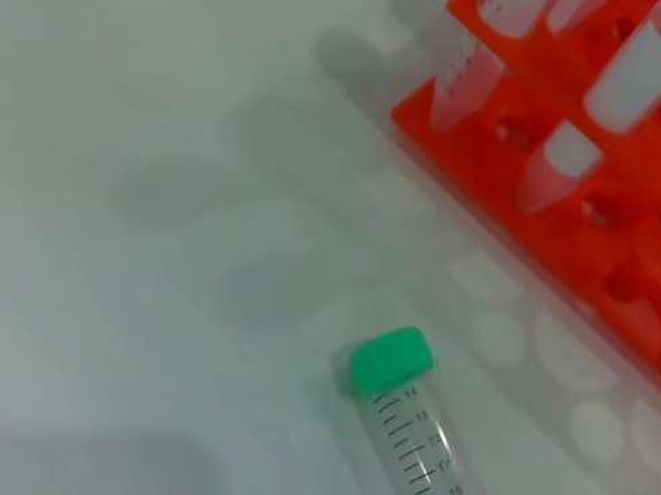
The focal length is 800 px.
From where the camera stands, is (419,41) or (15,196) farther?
(419,41)

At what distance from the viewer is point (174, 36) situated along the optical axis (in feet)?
0.784

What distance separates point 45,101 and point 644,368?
0.180 m

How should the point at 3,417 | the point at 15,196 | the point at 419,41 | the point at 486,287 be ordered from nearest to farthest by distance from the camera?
1. the point at 3,417
2. the point at 15,196
3. the point at 486,287
4. the point at 419,41

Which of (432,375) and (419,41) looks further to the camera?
(419,41)

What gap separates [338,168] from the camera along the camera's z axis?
0.233 m

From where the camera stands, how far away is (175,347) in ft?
0.643

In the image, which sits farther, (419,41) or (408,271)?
(419,41)

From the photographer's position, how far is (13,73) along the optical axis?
21.9 cm

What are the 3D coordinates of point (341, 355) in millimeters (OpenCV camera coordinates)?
(3, 28, 207)

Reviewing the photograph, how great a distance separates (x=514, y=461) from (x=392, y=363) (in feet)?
0.143

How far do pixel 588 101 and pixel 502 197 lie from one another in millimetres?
46

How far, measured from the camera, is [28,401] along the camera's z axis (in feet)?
0.595

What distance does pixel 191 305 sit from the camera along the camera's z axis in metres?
0.202

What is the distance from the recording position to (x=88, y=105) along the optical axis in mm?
220

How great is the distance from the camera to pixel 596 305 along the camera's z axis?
227 mm

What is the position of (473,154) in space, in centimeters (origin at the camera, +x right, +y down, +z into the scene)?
(4.2, -2.7, 23.7)

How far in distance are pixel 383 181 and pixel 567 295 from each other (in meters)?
0.063

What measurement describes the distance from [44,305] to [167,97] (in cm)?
7.0

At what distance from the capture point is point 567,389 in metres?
0.220

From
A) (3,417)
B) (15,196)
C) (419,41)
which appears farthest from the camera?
(419,41)

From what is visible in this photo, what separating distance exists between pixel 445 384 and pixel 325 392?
0.109ft

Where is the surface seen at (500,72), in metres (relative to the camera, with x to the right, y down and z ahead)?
(0.045, -0.046, 0.214)
